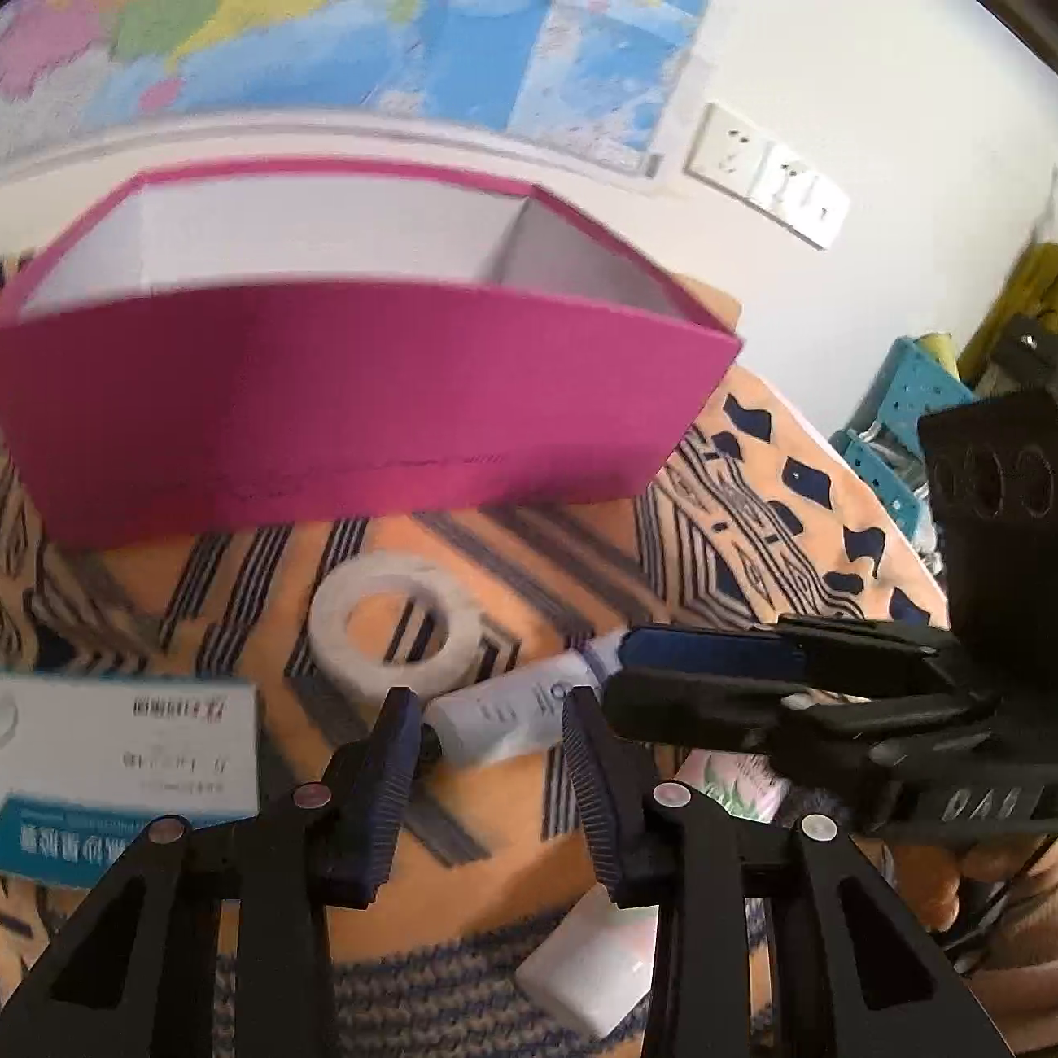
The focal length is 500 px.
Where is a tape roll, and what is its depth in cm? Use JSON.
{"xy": [365, 677], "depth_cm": 15.1}
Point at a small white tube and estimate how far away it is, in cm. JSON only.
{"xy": [592, 968], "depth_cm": 9.6}
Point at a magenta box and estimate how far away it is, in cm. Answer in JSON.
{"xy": [266, 339], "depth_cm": 12.2}
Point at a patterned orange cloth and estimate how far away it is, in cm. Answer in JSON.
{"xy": [754, 523], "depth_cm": 28.0}
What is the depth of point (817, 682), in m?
0.142
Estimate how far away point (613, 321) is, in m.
0.157
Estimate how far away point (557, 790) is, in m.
0.153
